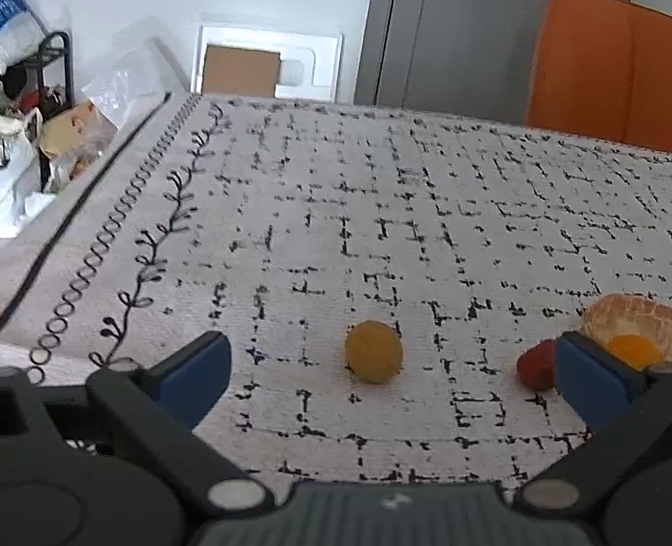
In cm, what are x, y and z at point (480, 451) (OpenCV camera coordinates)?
(5.9, 7.6, 21.3)

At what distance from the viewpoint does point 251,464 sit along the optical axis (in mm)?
196

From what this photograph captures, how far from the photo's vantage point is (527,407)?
0.233m

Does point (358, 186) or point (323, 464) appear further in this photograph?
point (358, 186)

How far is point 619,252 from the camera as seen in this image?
34.3 cm

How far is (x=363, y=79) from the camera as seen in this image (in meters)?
1.679

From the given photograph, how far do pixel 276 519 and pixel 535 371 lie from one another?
0.203 m

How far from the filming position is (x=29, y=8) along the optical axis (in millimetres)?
1477

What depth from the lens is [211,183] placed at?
0.361 m

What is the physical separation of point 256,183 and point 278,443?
21.1cm

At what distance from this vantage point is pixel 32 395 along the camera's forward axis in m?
0.083

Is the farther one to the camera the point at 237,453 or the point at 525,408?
the point at 525,408

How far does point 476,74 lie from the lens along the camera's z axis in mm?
1670

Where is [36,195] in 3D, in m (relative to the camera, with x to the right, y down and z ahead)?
(-0.921, -0.208, 1.446)

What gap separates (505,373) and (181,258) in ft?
0.591

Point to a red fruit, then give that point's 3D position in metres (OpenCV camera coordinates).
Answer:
[538,365], at (0.093, 0.045, 0.235)

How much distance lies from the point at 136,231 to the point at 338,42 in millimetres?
1475

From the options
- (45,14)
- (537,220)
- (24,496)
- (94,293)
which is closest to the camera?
(24,496)

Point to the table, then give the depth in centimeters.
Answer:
(473, 190), 39.3 centimeters

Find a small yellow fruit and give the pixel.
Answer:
(372, 350)
